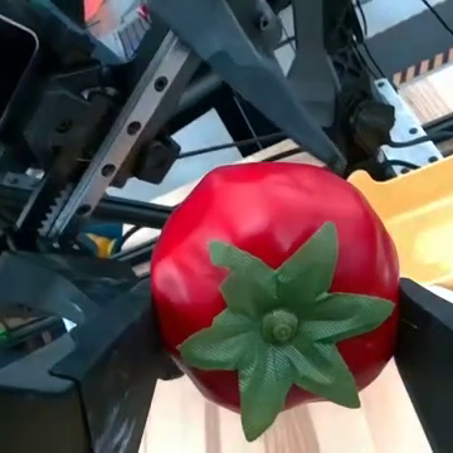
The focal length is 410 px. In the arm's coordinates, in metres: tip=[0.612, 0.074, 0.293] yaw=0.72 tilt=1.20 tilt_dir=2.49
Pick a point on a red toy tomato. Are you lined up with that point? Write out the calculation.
Red toy tomato: pixel (272, 283)
Spot straight below the gripper: (276, 298)
Offset right in the image ≈ 0.008 m
Offset up in the image ≈ -0.014 m (as if seen from straight overhead; perspective puts the point's pixel above the landing spot)
Image right, in the arm's axes = (cos(yaw), sin(yaw)) = (cos(0.72), sin(0.72)) = (0.752, 0.659)
Image up, in the arm's axes = (-sin(yaw), cos(yaw)) = (-0.659, 0.752)
Move = offset right × image right + offset up × image up = 0.008 × (0.752, 0.659) + (-0.014) × (-0.659, 0.752) = (0.015, -0.005) m
New position = tip + move = (0.612, 0.074) + (0.015, -0.005) = (0.627, 0.069) m
Length of the move = √(0.015² + (-0.005)²) = 0.016 m
Lined up (within 0.02 m)? 0.016 < 0.02, so yes
